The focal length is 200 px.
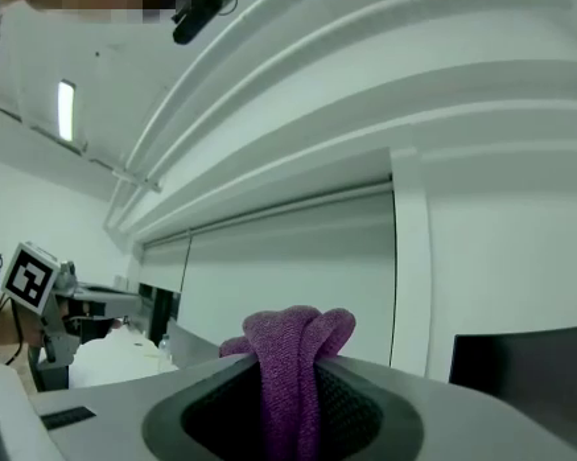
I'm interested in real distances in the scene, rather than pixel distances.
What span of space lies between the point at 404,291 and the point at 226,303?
42.59 inches

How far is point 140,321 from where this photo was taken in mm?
1384

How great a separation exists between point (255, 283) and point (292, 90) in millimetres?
1088

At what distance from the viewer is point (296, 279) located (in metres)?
0.97

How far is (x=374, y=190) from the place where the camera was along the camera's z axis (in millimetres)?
860

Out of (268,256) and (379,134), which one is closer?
(379,134)

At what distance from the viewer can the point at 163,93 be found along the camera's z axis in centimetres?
187.0

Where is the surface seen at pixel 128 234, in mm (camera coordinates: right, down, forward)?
(-2775, 8, 2944)

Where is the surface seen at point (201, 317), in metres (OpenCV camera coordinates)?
(-0.660, 0.646, 1.343)

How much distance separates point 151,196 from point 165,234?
1.696 feet

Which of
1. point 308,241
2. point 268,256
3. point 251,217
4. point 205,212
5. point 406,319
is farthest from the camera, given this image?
point 205,212

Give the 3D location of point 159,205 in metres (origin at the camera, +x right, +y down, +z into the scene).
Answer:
(-1.309, -0.278, 1.832)

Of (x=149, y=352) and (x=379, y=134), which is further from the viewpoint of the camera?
(x=149, y=352)

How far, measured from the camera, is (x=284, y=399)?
76mm

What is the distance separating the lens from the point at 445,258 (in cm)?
47.3

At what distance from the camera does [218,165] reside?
48.91 inches

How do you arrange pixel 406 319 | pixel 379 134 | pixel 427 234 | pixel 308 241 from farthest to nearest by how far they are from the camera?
pixel 308 241 > pixel 379 134 > pixel 427 234 > pixel 406 319

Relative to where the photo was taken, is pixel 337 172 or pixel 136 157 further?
pixel 136 157

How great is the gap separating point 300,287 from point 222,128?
119.9 cm

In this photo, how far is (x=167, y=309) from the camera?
2082 mm

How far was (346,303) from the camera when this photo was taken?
2.570 ft

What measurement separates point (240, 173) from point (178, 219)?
2.604 feet

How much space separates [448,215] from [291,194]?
0.74 m
